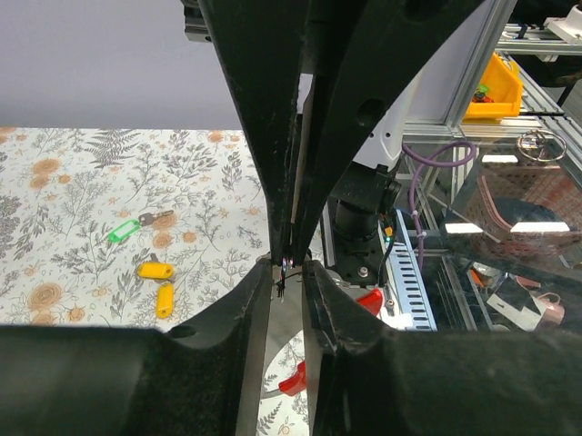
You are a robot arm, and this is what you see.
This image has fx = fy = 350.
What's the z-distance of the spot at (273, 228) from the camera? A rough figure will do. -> 12 cm.
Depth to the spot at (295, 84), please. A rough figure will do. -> The depth is 8 cm.
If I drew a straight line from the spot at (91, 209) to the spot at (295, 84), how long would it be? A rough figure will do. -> 57 cm
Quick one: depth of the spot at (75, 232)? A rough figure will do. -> Depth: 52 cm.
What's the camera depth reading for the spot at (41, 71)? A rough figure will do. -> It's about 66 cm away.
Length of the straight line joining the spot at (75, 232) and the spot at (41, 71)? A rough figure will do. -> Best guess: 37 cm.
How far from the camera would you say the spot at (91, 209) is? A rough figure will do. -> 55 cm, roughly.
